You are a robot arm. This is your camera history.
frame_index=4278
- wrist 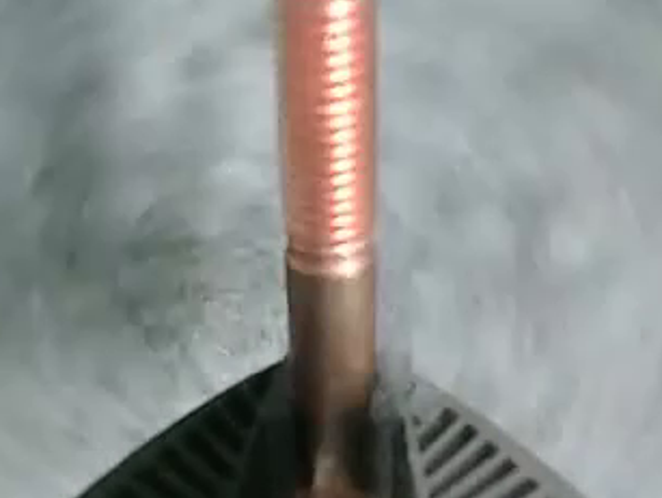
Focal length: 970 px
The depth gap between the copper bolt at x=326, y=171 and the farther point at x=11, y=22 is 2 inches.
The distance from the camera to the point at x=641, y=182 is 6 inches.
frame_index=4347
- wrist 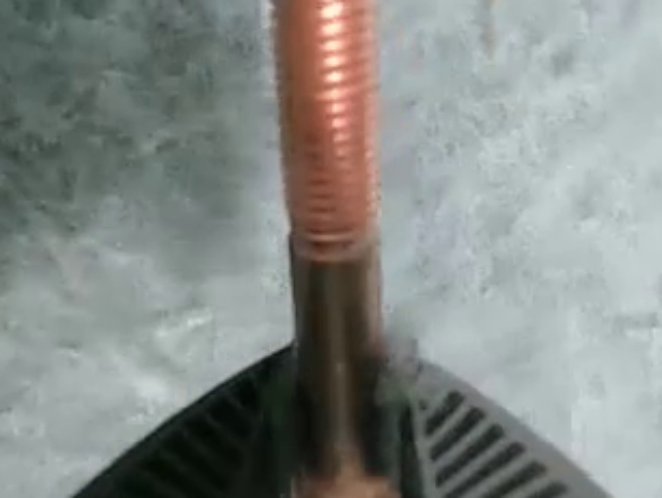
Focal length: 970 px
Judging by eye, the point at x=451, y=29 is 8 inches from the camera.
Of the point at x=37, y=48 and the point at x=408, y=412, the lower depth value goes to the point at x=408, y=412.
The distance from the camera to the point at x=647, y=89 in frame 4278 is 6 inches.
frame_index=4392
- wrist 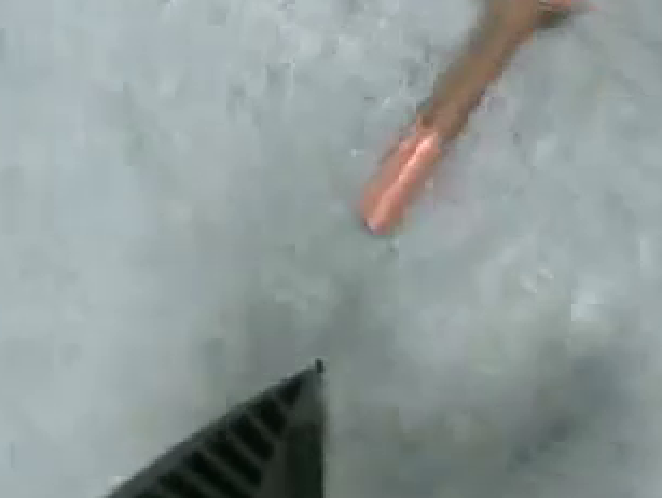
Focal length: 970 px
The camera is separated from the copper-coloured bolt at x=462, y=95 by 8 inches.
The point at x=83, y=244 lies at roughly 12 inches from the camera.
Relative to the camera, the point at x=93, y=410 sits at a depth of 12 inches.
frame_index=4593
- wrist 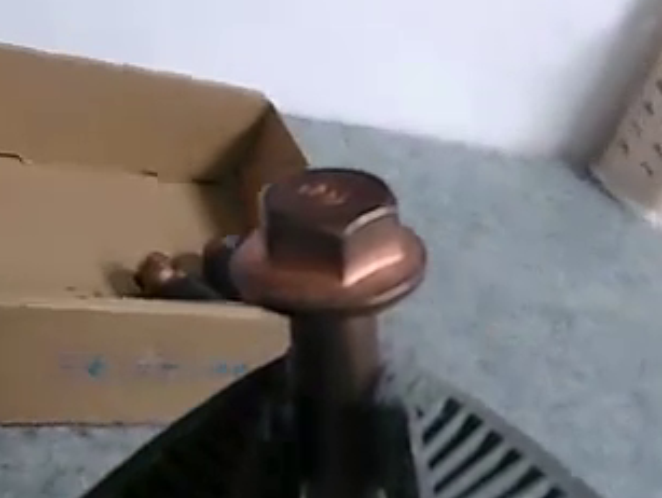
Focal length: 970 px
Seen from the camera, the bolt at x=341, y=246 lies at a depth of 4 inches.
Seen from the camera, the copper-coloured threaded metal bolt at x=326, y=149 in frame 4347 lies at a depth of 4 inches.
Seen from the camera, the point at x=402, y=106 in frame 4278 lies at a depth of 6 inches.
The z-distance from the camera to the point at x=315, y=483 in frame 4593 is 5 inches.
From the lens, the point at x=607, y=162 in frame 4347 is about 9 inches away.
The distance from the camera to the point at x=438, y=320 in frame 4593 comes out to 18 inches.
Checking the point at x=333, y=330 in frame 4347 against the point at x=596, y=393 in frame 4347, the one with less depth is the point at x=333, y=330 in frame 4347.
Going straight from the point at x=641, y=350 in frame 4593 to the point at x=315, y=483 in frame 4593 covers 17 inches.
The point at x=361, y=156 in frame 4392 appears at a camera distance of 9 inches.
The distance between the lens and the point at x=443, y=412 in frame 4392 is 9 inches.
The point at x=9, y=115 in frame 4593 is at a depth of 16 inches.
